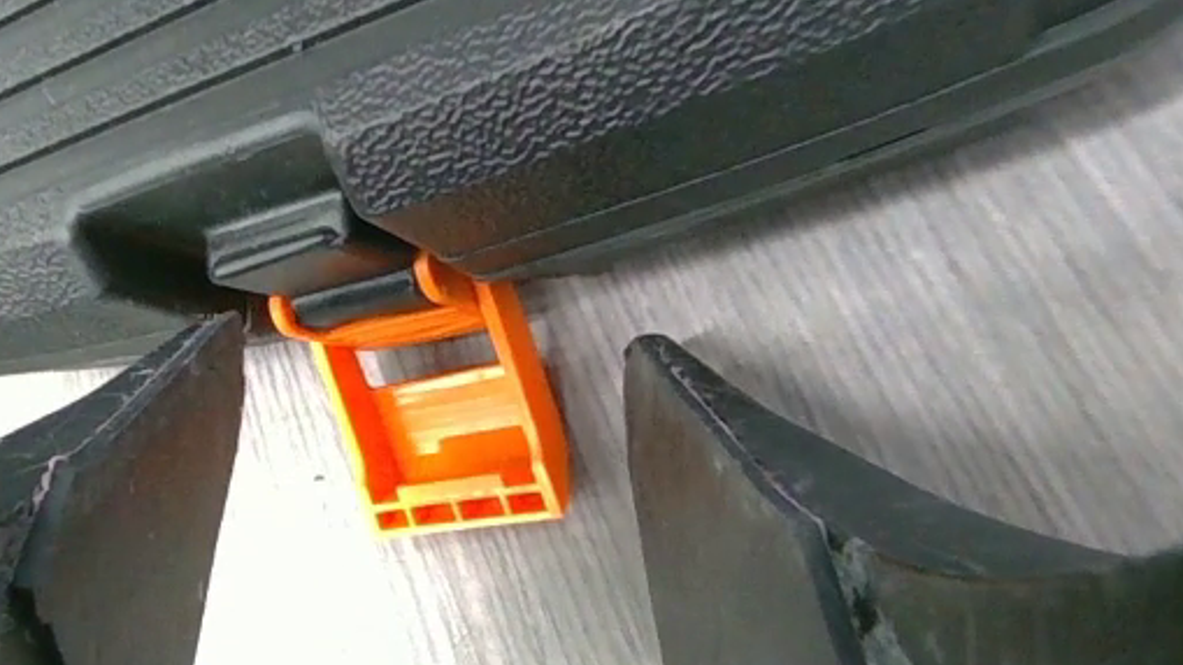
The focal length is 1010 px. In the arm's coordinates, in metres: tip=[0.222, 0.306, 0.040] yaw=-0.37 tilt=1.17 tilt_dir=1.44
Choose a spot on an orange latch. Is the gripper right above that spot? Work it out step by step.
Orange latch: at (454, 433)
Spot straight below the gripper: (487, 360)
Offset right in the picture ≈ -0.008 m
Offset up in the picture ≈ -0.012 m
Picture right, in the arm's axes = (cos(yaw), sin(yaw)) = (cos(-0.37), sin(-0.37)) = (0.932, -0.362)
Picture up, in the arm's axes = (-sin(yaw), cos(yaw)) = (0.362, 0.932)
Move = offset right × picture right + offset up × picture up = -0.008 × (0.932, -0.362) + (-0.012) × (0.362, 0.932) = (-0.012, -0.008) m
Target = tip + move = (0.222, 0.306) + (-0.012, -0.008) = (0.210, 0.298) m
Length of the move = √((-0.012)² + (-0.008)²) = 0.014 m
Lined up (within 0.02 m)? 0.014 < 0.02, so yes
